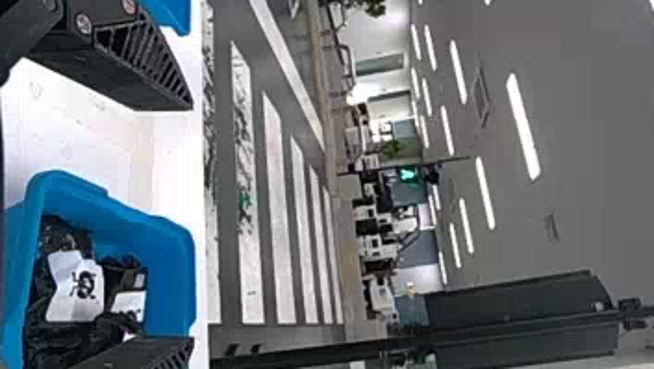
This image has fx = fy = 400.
the white label @ <78, 299> overall length = 0.063 m.
required jaw opening for the white label @ <78, 299> = 0.038 m.
